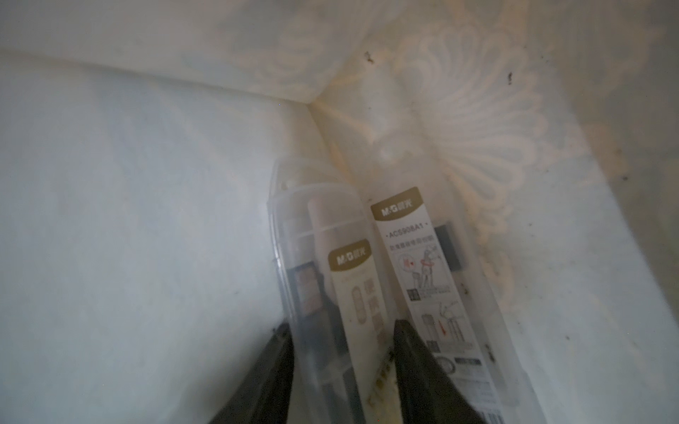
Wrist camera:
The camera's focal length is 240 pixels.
Input: How far is the point at [168, 172] from me, looking through this camera? In mm, please. Roughly is fine.
Output: From the lens, the point at [168, 172] is about 78 mm away.
Input: What's the depth of the point at [486, 73] in this frame? In mm, please. Roughly is fine.
Output: The estimated depth of the point at [486, 73] from the camera is 110 mm.
Input: Estimate the camera's range to the point at [153, 346]. In mm, please. Roughly is fine.
Output: The range from the camera to the point at [153, 346] is 69 mm.
Input: Of the point at [224, 181] and the point at [120, 363], which sits deeper in the scene?
Output: Of the point at [224, 181] and the point at [120, 363], the one with the larger depth is the point at [224, 181].
Input: Depth reading at the point at [237, 160]? In mm, please. Roughly is fine.
Output: Along the camera's viewing axis, the point at [237, 160] is 95 mm out.
Input: Depth reading at the point at [148, 272]? In mm, please. Roughly is fine.
Output: Measured from the camera, the point at [148, 272] is 72 mm away.
Input: Estimate how far the point at [148, 272] lies from the point at [237, 160] in the physical scene. In mm, please. Roughly is fine.
Output: The segment joining the point at [237, 160] and the point at [148, 272] has a length of 46 mm.
Input: Determine the distance from the point at [120, 363] to the point at [486, 73]. In mm, please. Roughly is fine.
Output: The segment joining the point at [120, 363] and the point at [486, 73] has a length of 167 mm.
